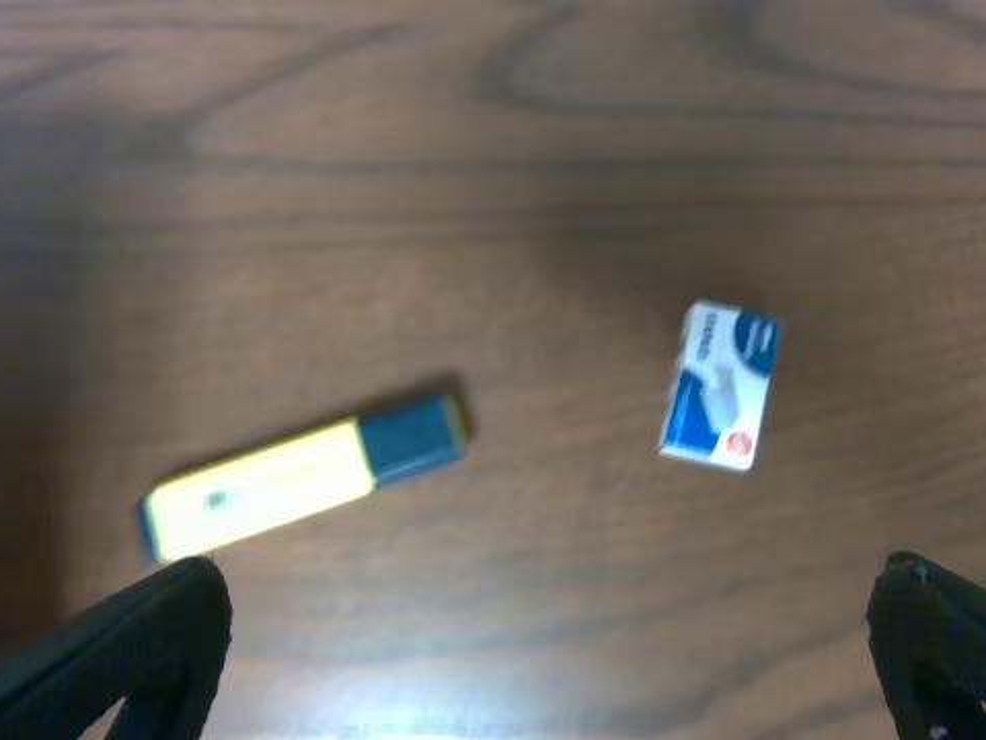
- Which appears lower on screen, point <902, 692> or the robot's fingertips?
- point <902, 692>
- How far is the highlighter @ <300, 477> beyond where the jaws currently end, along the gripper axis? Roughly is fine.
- about 12cm
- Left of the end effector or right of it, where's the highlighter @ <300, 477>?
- left
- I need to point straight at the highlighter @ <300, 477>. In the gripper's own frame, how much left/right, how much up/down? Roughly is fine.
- left: 8cm / down: 6cm
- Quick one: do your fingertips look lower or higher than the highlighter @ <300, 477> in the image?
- lower
